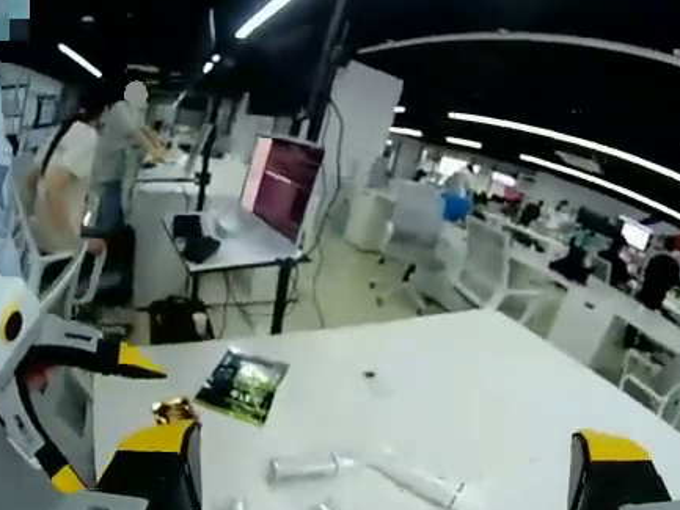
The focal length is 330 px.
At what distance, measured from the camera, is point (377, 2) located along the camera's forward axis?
8.623ft

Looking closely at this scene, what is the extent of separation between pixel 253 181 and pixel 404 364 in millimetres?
607

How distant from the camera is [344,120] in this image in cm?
447.6

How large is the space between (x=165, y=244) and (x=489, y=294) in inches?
75.22

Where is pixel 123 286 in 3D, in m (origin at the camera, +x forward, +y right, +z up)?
(1.615, -1.256, -0.152)

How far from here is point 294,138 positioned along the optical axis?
0.750m

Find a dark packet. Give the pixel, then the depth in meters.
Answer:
[241,383], 0.486 meters

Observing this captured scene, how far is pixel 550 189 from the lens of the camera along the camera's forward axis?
183.34 inches

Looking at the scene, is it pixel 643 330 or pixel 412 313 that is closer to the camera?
pixel 643 330

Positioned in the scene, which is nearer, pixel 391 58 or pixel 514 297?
pixel 514 297

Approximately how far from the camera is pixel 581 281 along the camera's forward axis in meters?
2.035

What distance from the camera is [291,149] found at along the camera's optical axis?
0.755m

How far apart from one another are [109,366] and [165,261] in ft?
5.681

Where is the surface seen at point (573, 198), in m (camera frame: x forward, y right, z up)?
(4.354, 3.733, 1.000)

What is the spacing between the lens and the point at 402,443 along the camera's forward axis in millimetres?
437

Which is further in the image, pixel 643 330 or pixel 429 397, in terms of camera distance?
pixel 643 330

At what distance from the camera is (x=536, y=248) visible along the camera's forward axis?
9.522ft

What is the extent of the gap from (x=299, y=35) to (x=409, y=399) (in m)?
0.735
